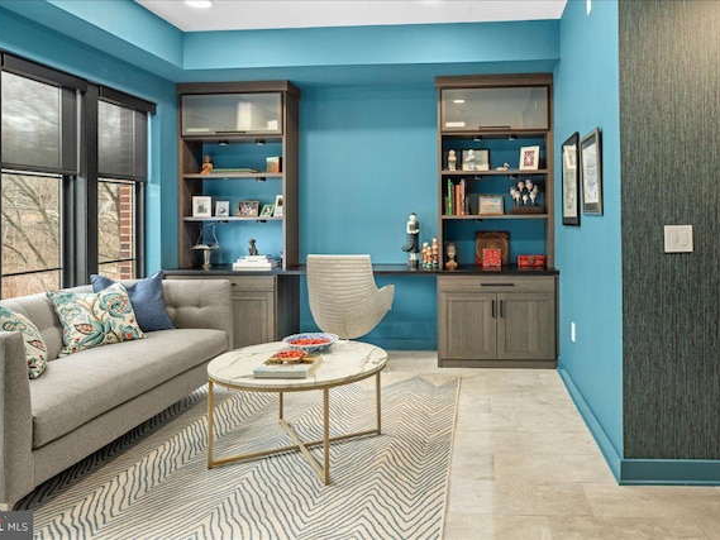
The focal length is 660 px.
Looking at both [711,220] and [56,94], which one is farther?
[56,94]

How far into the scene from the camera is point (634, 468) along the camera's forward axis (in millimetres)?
2785

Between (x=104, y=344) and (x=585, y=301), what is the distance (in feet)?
8.96

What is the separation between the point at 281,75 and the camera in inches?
205

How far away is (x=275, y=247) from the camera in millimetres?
5818

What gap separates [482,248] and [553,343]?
1.06 meters

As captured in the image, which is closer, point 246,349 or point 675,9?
point 675,9

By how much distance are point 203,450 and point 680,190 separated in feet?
8.03

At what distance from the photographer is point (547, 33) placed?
15.7 feet

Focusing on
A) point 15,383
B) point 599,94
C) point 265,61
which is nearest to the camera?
point 15,383

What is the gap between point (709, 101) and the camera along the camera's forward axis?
272 centimetres

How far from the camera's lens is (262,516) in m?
2.45

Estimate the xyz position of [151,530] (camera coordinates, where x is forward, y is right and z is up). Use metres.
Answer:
(2.33, -0.74, -0.93)

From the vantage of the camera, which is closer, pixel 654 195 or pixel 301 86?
pixel 654 195

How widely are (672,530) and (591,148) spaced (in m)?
1.89

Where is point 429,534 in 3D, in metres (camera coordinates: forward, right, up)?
(2.30, 0.24, -0.92)

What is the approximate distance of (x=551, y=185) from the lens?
5.30m

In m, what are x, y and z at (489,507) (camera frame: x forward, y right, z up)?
(2.53, 0.49, -0.91)

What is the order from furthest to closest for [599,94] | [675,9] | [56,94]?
[56,94], [599,94], [675,9]

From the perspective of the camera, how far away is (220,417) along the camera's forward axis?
371 centimetres

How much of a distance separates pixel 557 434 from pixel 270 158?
3312 mm

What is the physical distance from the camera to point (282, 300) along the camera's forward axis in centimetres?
539

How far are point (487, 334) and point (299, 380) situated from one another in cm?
260
